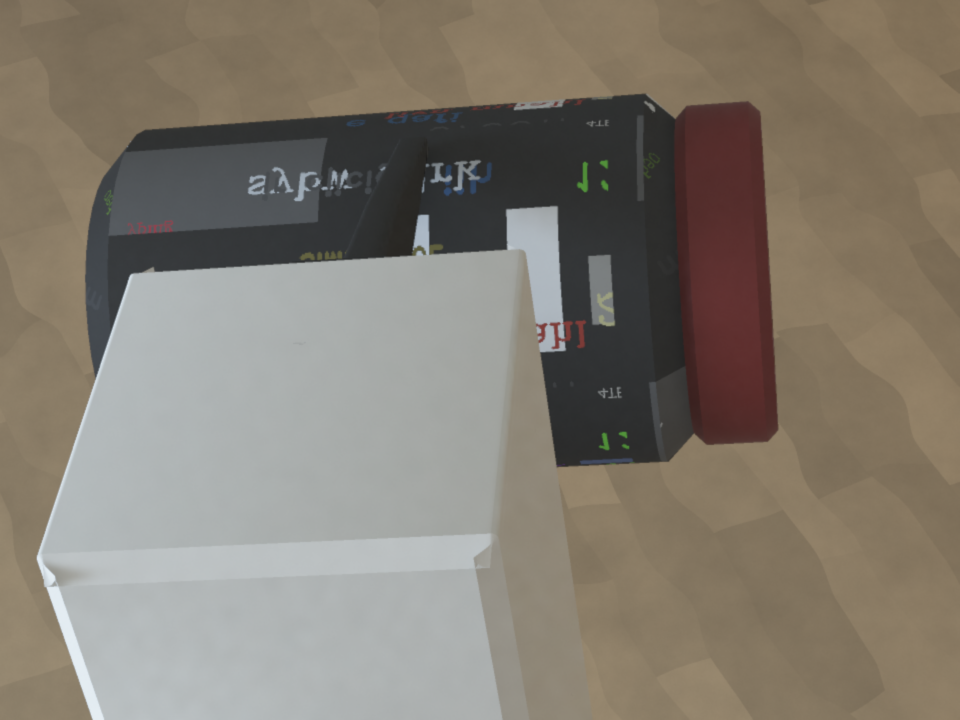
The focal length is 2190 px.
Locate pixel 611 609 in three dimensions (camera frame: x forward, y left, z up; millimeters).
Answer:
(1763, -106, -201)

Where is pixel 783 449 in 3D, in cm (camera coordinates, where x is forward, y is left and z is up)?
(186.9, -25.9, -7.6)

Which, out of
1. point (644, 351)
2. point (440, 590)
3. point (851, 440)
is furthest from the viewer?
point (851, 440)

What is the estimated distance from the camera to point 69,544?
0.259 m

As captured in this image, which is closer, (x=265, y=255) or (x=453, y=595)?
(x=453, y=595)

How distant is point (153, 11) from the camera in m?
2.170

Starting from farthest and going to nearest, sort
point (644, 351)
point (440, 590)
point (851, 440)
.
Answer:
1. point (851, 440)
2. point (644, 351)
3. point (440, 590)

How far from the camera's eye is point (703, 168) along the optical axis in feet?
1.220

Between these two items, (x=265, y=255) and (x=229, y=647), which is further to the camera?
(x=265, y=255)

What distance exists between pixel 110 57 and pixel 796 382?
0.740m

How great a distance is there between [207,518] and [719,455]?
63.82 inches

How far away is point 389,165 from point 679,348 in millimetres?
58

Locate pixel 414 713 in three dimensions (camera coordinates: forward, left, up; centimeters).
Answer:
(26.7, 0.8, -4.3)

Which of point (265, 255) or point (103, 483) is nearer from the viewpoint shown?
point (103, 483)

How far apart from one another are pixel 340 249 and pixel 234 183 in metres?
0.024

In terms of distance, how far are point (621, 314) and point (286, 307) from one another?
90 mm

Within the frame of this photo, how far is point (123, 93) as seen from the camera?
2.099 metres

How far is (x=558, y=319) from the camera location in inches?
14.50

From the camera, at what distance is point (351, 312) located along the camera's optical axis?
0.289m

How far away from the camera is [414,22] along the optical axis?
7.139 feet

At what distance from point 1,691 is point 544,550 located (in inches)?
57.71

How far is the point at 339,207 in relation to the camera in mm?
376

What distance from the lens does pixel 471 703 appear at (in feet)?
0.871
